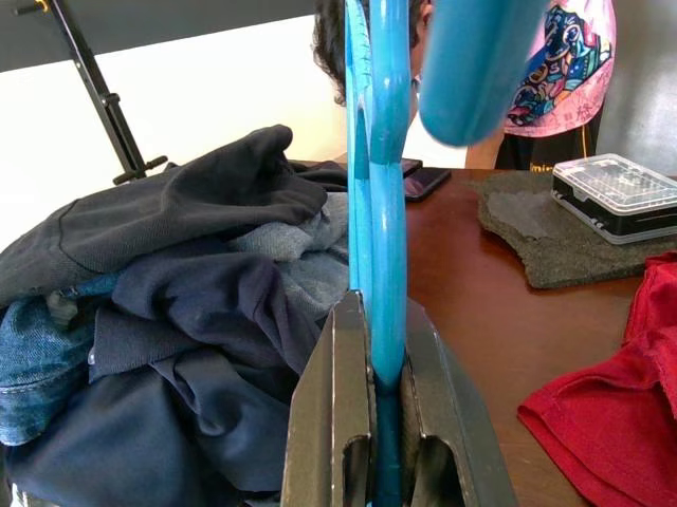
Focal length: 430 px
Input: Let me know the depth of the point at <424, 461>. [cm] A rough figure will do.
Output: Along the camera's viewing axis, the point at <424, 461> is 6 centimetres out.
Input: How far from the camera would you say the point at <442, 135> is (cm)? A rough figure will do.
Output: From the viewpoint of this photo, the point at <442, 135> is 9 centimetres away.
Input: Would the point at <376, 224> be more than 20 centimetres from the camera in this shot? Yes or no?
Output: No
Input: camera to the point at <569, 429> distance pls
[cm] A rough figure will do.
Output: The camera sees the point at <569, 429> at a depth of 29 centimetres.
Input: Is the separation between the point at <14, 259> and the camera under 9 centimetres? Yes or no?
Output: No
